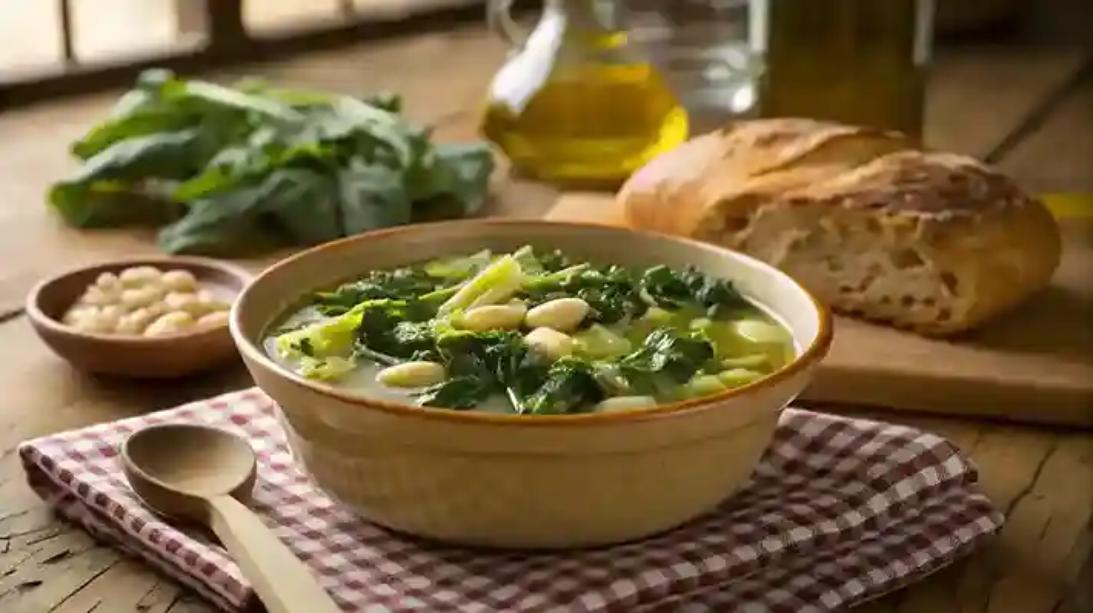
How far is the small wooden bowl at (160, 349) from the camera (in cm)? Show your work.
Edge pixels: (26, 300), (234, 300)
Actual size ≈ 7.8 cm
Size in pixels = 234 − 26 = 208 px
Focal length ≈ 2370 px
Distance from the camera = focal length × actual size / size in pixels = 2370 × 7.8 / 208 = 88.9 cm
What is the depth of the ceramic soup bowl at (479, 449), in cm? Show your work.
Edge pixels: (233, 340), (830, 340)
Actual size ≈ 17.9 cm
Size in pixels = 830 − 233 = 597 px
Distance from the camera = focal length × actual size / size in pixels = 2370 × 17.9 / 597 = 71.1 cm
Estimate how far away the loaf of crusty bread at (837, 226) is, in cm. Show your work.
Edge pixels: (656, 157), (1049, 282)
Actual size ≈ 17.0 cm
Size in pixels = √((1049 − 656)² + (282 − 157)²) = 412 px
Distance from the camera = focal length × actual size / size in pixels = 2370 × 17.0 / 412 = 97.8 cm
